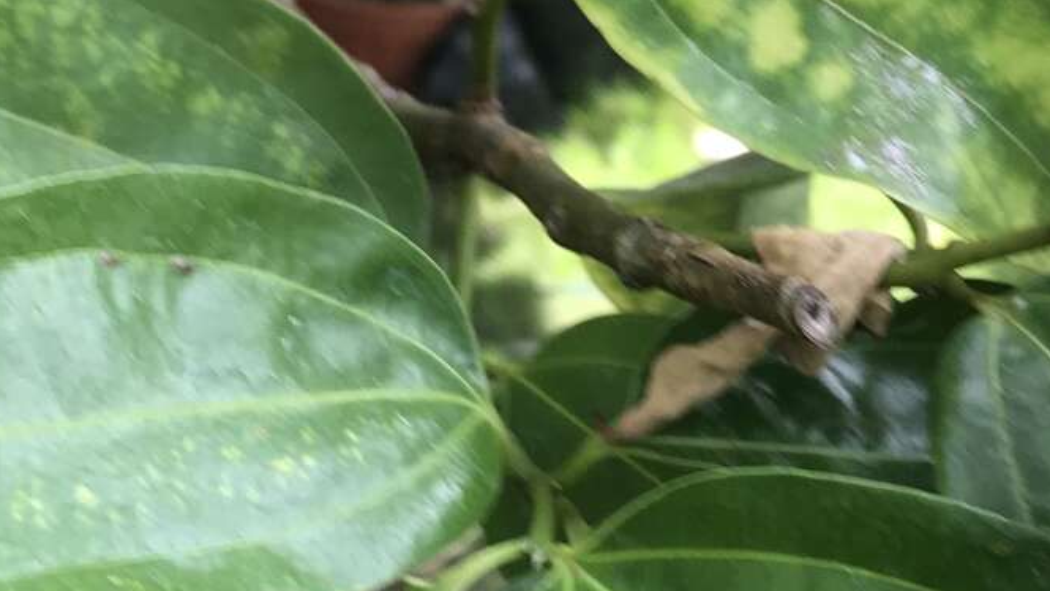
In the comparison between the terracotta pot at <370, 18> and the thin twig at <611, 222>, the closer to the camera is the thin twig.
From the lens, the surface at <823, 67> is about 501mm away.
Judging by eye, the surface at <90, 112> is 479mm from the camera.
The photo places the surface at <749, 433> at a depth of 501mm.
